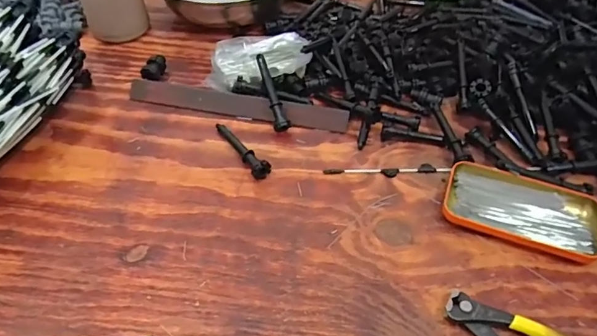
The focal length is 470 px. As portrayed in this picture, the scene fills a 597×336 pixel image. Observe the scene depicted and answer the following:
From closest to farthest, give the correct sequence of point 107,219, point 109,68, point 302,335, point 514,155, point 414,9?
1. point 302,335
2. point 107,219
3. point 514,155
4. point 109,68
5. point 414,9

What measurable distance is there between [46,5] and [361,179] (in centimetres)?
54.9

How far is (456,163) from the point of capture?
494mm

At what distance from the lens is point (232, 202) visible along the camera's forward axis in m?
0.478

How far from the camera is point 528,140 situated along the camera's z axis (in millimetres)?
533

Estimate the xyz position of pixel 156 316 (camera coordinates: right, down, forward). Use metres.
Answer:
(-0.119, 0.125, 0.396)

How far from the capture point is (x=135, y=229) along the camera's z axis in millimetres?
453

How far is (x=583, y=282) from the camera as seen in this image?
426 mm

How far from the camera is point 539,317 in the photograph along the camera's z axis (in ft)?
1.302

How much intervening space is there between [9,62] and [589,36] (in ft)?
2.371

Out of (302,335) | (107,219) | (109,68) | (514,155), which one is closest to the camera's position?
(302,335)

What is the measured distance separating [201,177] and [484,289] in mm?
296

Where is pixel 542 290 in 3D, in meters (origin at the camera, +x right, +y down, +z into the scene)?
(0.219, 0.109, 0.417)

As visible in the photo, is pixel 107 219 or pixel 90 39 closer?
pixel 107 219

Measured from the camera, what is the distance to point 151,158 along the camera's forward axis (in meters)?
0.513

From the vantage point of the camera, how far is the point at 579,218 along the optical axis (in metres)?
0.470

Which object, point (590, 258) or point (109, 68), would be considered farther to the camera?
point (109, 68)

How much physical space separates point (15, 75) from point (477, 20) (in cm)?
61.3

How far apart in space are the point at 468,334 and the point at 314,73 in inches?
13.82

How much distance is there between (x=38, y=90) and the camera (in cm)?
48.9

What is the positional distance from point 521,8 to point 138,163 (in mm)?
629

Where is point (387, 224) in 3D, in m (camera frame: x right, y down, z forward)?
(0.088, 0.056, 0.461)

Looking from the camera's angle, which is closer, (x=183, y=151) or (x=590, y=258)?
(x=590, y=258)
